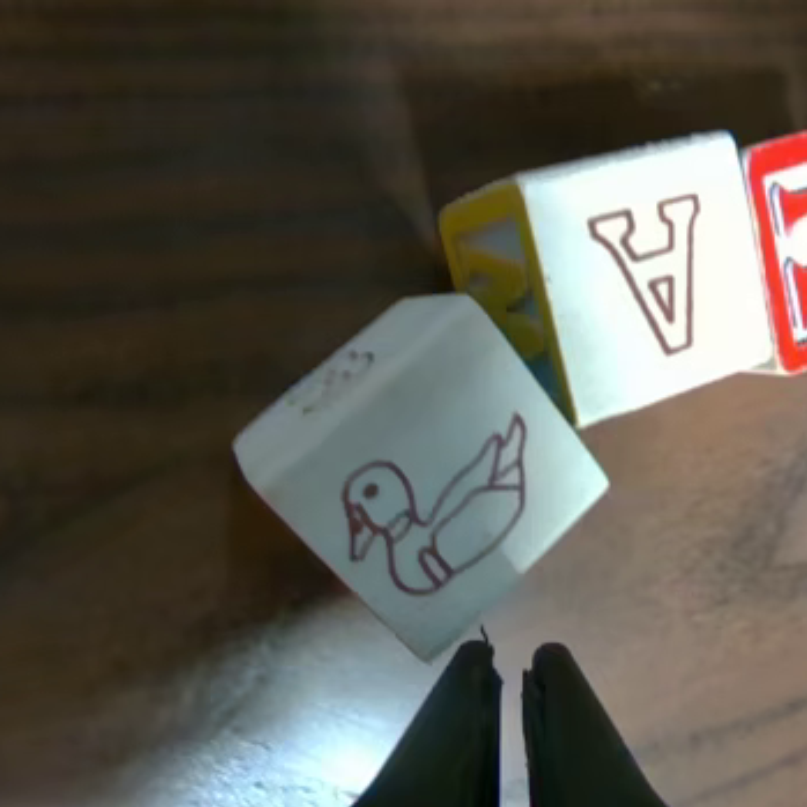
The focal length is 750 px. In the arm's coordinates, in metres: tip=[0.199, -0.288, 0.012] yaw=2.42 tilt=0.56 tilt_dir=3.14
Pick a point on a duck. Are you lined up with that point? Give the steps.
Duck: pixel (438, 542)
Spot straight below the gripper: (443, 622)
Error right in the image ≈ -0.013 m
Error up in the image ≈ 0.022 m
Image right, in the arm's axes = (cos(yaw), sin(yaw)) = (cos(2.42), sin(2.42)) = (-0.751, 0.661)
Image up, in the arm's axes = (-sin(yaw), cos(yaw)) = (-0.661, -0.751)
Move = error right × image right + error up × image up = -0.013 × (-0.751, 0.661) + 0.022 × (-0.661, -0.751) = (-0.005, -0.025) m
Target = tip + move = (0.199, -0.288) + (-0.005, -0.025) = (0.194, -0.313) m
Length of the move = √((-0.005)² + (-0.025)²) = 0.025 m
Lined up (within 0.02 m)? 0.025 ≥ 0.02, so no
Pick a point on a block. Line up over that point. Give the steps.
Block: pixel (417, 461)
Spot straight below the gripper: (443, 622)
Error right in the image ≈ -0.014 m
Error up in the image ≈ 0.031 m
Image right, in the arm's axes = (cos(yaw), sin(yaw)) = (cos(2.42), sin(2.42)) = (-0.751, 0.661)
Image up, in the arm's axes = (-sin(yaw), cos(yaw)) = (-0.661, -0.751)
Move = error right × image right + error up × image up = -0.014 × (-0.751, 0.661) + 0.031 × (-0.661, -0.751) = (-0.010, -0.033) m
Target = tip + move = (0.199, -0.288) + (-0.010, -0.033) = (0.189, -0.321) m
Length of the move = √((-0.010)² + (-0.033)²) = 0.034 m
Lined up before moving (within 0.02 m)? 0.034 ≥ 0.02, so no
